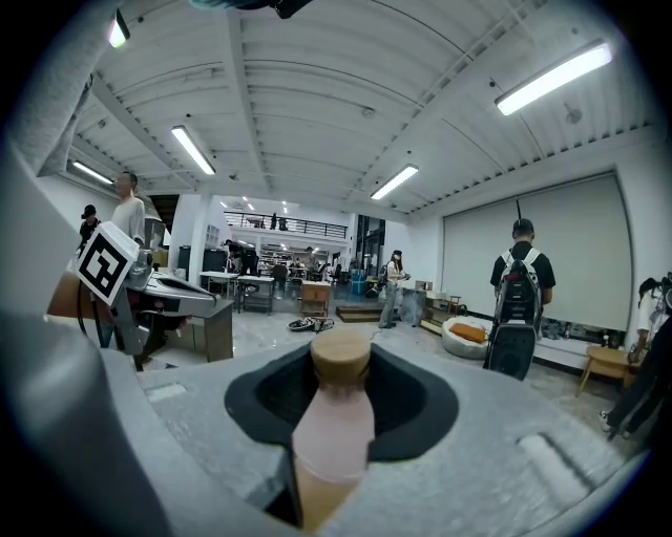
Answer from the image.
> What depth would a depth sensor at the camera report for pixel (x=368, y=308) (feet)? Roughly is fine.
13 ft.
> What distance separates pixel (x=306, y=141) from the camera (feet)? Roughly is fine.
7 ft.
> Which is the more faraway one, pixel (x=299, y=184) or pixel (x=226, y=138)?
Pixel (x=299, y=184).
